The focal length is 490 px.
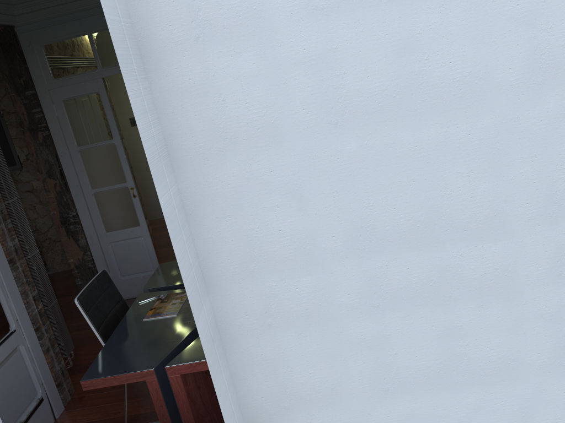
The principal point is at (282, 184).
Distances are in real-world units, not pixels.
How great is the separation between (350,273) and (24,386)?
8.31 feet

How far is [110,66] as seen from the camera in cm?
440

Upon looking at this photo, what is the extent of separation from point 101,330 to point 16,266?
794 mm

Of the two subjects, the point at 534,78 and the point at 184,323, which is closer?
the point at 534,78

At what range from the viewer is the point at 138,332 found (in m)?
2.85

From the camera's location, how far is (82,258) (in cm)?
491

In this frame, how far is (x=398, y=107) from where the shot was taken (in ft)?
5.08

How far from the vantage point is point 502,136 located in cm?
156

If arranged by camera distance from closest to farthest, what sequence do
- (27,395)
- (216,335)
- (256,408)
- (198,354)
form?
(216,335) → (256,408) → (198,354) → (27,395)

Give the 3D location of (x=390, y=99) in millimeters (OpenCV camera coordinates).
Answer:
(342, -268, 1543)

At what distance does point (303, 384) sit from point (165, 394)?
1017 mm

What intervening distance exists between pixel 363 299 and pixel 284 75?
822 mm

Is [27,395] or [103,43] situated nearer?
[27,395]

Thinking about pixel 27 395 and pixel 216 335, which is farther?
pixel 27 395

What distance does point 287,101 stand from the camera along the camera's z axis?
1556 mm

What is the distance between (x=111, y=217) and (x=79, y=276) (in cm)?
75

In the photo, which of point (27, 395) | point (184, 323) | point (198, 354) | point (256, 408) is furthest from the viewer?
point (27, 395)

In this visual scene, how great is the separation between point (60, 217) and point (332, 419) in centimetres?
383

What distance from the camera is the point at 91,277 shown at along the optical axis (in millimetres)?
4964

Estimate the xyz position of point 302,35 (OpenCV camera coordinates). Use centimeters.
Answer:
(6, -46, 150)

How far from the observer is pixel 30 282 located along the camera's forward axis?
3.33 meters

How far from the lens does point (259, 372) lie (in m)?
1.82

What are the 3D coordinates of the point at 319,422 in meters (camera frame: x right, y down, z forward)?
(0.14, 0.91, 1.87)
